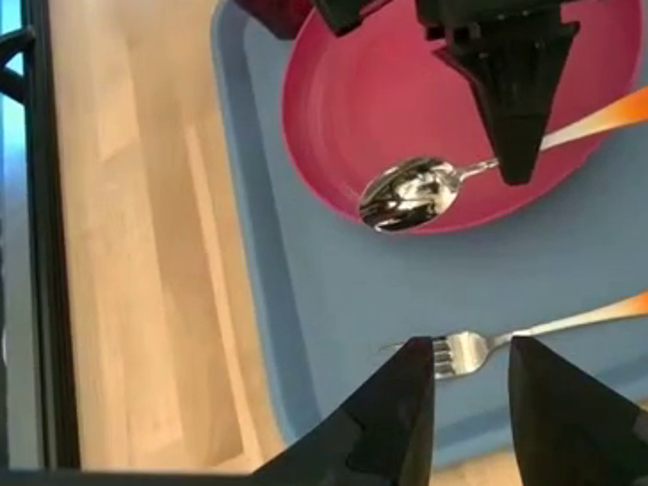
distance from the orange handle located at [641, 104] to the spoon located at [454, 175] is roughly 3.8 inches
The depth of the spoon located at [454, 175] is 11.0 inches.
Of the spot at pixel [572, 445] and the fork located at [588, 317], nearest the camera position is the spot at pixel [572, 445].
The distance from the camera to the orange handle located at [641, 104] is 10.2 inches.
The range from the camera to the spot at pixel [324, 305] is 16.1 inches.
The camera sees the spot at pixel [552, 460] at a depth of 2.9 inches.
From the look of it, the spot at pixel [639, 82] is 13.5 inches from the camera.
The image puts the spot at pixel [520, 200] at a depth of 12.9 inches.
